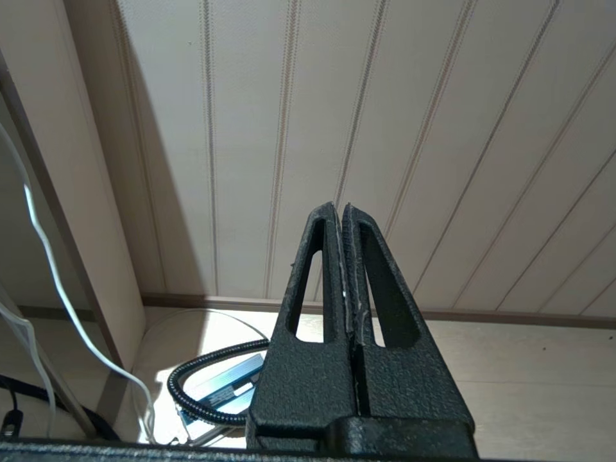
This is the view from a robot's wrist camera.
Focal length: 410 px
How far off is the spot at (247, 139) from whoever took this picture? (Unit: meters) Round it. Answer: Depth: 0.79 m.
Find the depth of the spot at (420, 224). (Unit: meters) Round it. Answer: Approximately 0.95 m.
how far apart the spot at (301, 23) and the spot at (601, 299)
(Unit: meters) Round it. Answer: That's roughly 1.07 m.
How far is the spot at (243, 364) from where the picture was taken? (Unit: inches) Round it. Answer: 42 in.
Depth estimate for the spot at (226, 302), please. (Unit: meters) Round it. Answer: It's 1.20 m away.
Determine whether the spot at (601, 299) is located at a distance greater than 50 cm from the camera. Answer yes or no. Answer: Yes
